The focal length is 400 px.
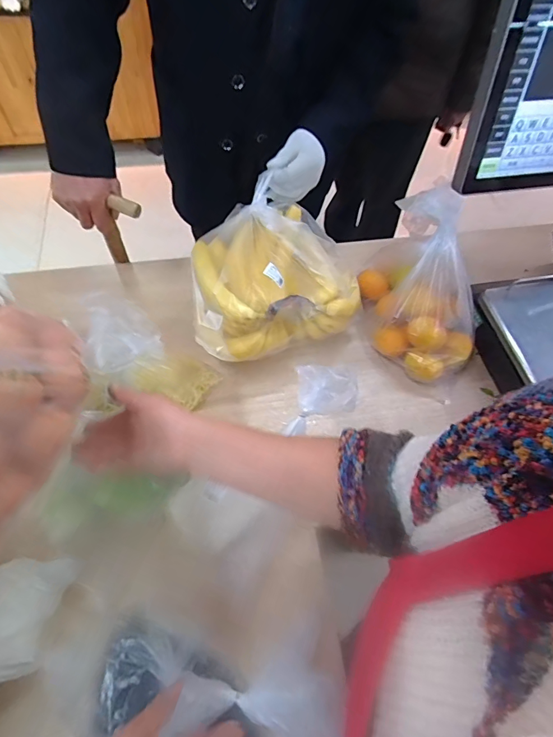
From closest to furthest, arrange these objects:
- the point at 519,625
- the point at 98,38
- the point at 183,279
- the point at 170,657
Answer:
1. the point at 519,625
2. the point at 170,657
3. the point at 98,38
4. the point at 183,279

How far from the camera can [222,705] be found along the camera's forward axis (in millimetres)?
442

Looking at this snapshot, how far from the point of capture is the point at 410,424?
73.1cm

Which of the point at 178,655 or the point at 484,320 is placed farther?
the point at 484,320

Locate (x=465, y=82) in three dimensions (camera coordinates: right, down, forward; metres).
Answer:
(0.546, -0.829, 1.170)

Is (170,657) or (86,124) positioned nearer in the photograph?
(170,657)

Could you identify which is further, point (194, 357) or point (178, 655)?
point (194, 357)

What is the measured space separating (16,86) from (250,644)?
261.6 cm

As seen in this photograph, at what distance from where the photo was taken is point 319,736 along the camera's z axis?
0.412 meters

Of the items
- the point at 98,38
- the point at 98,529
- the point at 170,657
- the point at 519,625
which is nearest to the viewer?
the point at 519,625

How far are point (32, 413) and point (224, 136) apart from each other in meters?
0.719

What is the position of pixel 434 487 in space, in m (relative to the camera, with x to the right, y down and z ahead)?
(0.118, 0.089, 0.302)

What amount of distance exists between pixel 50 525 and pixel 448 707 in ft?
1.624

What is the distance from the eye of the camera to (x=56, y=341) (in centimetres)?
37.4

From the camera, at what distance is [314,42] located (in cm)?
85.9

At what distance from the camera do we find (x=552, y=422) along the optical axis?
0.760 ft

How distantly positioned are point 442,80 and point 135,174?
1.483 m

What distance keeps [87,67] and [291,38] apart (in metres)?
0.335

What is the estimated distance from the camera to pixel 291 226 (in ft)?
2.291

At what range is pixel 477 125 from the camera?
57.6 centimetres

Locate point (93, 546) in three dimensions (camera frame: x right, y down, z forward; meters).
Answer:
(-0.247, 0.241, 0.547)

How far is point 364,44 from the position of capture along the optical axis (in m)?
0.867

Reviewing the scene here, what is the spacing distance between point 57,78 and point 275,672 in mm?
883
